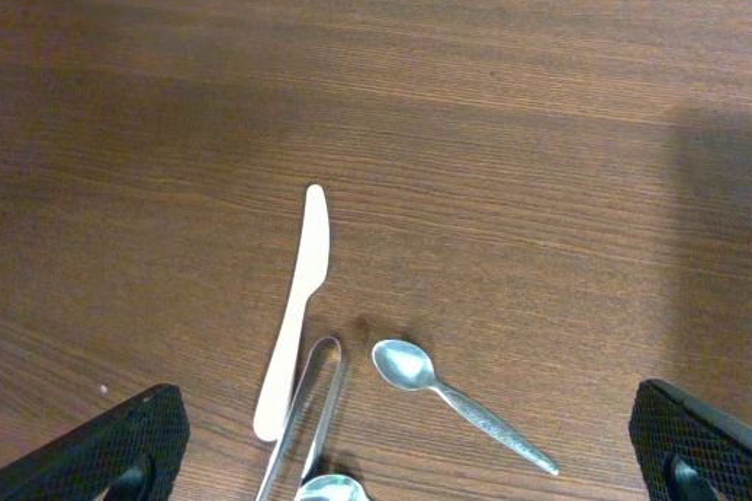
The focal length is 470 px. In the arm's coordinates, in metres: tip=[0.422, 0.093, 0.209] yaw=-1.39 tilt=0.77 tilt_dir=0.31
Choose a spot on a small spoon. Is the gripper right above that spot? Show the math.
Small spoon: pixel (446, 392)
Going straight down, the gripper lands at: (453, 394)
Gap right in the image: about -0.004 m
Gap up in the image: about 0.001 m
Image right, in the arm's axes = (cos(yaw), sin(yaw)) = (cos(-1.39), sin(-1.39)) = (0.180, -0.984)
Image up, in the arm's axes = (-sin(yaw), cos(yaw)) = (0.984, 0.180)
Move = gap right * image right + gap up * image up = -0.004 * (0.180, -0.984) + 0.001 * (0.984, 0.180) = (0.000, 0.004) m
New position = tip + move = (0.422, 0.093) + (0.000, 0.004) = (0.422, 0.097) m
Length of the move = sqrt(0.000^2 + 0.004^2) = 0.004 m
Lined up (within 0.02 m)? 0.004 < 0.02, so yes
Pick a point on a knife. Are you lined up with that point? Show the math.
Knife: pixel (295, 312)
Going straight down, the gripper lands at: (453, 394)
Gap right in the image: about -0.109 m
Gap up in the image: about 0.054 m
Image right, in the arm's axes = (cos(yaw), sin(yaw)) = (cos(-1.39), sin(-1.39)) = (0.180, -0.984)
Image up, in the arm's axes = (-sin(yaw), cos(yaw)) = (0.984, 0.180)
Move = gap right * image right + gap up * image up = -0.109 * (0.180, -0.984) + 0.054 * (0.984, 0.180) = (0.034, 0.117) m
New position = tip + move = (0.422, 0.093) + (0.034, 0.117) = (0.456, 0.210) m
Length of the move = sqrt(0.034^2 + 0.117^2) = 0.122 m
Lined up (within 0.02 m)? 0.122 >= 0.02, so no
